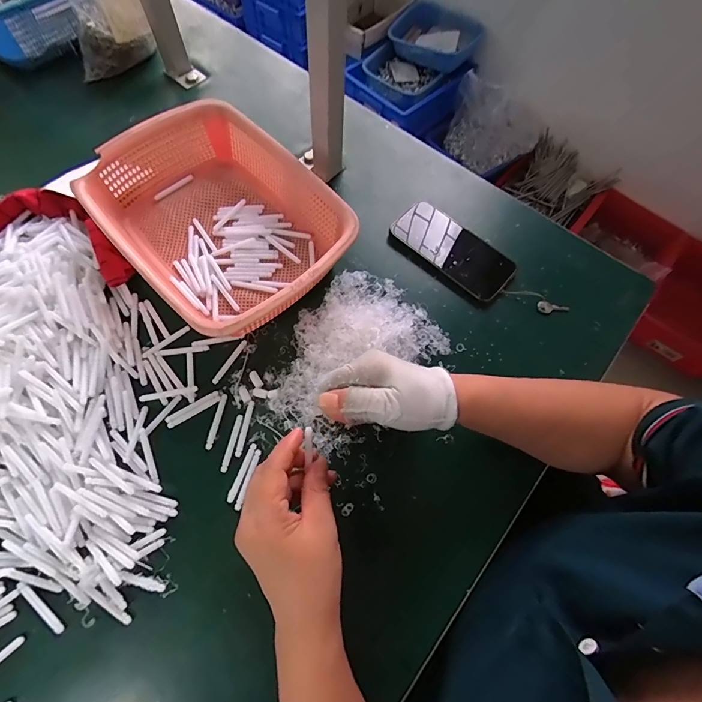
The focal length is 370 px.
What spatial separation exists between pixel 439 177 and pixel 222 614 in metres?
0.565

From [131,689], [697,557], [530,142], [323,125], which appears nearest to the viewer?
[697,557]

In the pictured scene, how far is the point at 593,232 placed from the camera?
4.418 ft

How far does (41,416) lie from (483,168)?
4.432 feet

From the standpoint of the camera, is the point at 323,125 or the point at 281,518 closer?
the point at 281,518

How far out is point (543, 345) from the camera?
1.461 ft

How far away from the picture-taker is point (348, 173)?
53.1 centimetres

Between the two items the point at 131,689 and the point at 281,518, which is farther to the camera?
the point at 131,689

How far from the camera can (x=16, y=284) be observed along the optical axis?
16.10 inches

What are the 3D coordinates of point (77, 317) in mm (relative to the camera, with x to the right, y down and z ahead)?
(-298, -37, 408)

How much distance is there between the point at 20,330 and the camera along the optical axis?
1.300 feet

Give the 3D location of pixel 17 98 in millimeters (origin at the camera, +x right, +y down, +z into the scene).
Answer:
(-506, -384, 568)

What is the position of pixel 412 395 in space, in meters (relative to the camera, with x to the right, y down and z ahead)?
(0.048, 0.035, 0.294)

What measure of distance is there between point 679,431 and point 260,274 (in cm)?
43.0

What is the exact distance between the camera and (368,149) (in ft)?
1.749

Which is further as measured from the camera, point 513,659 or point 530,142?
point 530,142

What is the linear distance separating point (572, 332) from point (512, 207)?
18.7 cm

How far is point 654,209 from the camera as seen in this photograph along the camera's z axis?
1.259 m

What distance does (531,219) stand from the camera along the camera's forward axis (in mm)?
504

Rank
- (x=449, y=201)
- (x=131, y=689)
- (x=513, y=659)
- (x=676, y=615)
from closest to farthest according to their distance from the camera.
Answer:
(x=676, y=615)
(x=513, y=659)
(x=131, y=689)
(x=449, y=201)

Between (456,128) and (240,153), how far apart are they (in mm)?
1038

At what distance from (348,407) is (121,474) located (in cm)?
24.7

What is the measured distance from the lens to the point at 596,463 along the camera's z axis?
1.155 feet
